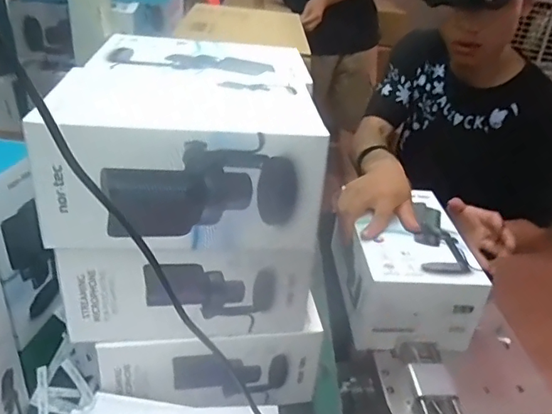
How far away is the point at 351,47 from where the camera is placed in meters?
1.831

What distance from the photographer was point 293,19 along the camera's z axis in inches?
48.93

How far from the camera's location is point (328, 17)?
1726 millimetres

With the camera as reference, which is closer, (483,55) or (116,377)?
(116,377)

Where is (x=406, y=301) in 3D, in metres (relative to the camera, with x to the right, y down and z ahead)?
(0.158, 0.114, 0.596)

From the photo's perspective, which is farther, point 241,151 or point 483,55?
point 483,55

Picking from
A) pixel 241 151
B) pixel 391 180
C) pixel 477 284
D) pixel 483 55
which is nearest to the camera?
pixel 241 151

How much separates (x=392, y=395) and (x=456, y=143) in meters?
0.564

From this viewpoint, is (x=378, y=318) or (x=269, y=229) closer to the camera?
(x=269, y=229)

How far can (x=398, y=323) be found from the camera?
0.615 m

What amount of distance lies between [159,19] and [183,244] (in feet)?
3.301

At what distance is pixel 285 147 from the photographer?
406 millimetres

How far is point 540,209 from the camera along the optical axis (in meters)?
0.925

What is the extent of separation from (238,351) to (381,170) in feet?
1.161

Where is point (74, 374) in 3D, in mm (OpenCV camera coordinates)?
(-224, 186, 571)

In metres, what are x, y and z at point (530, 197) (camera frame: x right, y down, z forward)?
(0.483, -0.018, 0.919)

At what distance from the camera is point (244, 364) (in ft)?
1.763

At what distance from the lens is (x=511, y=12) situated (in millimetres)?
807

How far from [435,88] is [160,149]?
71.4cm

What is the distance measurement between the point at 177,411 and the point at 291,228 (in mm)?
221

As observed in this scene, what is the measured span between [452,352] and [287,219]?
330 mm

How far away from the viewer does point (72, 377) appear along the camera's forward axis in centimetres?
56.8

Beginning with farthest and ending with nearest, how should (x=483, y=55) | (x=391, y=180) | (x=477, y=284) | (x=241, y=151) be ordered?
(x=483, y=55)
(x=391, y=180)
(x=477, y=284)
(x=241, y=151)
